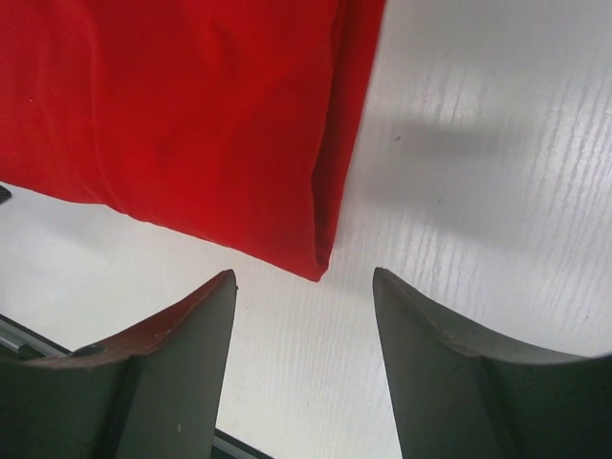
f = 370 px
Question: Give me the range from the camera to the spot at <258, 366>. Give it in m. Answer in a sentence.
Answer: The z-distance from the camera to the spot at <258, 366> is 0.278 m.

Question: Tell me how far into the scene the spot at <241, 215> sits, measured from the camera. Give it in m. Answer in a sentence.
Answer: From the lens, the spot at <241, 215> is about 0.193 m away.

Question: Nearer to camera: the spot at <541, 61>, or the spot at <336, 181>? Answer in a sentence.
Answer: When the spot at <541, 61> and the spot at <336, 181> are compared by distance to the camera, the closer is the spot at <541, 61>.

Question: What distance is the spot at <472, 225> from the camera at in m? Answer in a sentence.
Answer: Relative to the camera, the spot at <472, 225> sits at a depth of 0.186 m.

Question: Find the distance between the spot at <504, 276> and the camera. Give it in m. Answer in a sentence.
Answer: The spot at <504, 276> lies at roughly 0.188 m from the camera.

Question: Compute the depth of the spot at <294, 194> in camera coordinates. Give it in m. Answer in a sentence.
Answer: The camera depth at the spot at <294, 194> is 0.189 m.

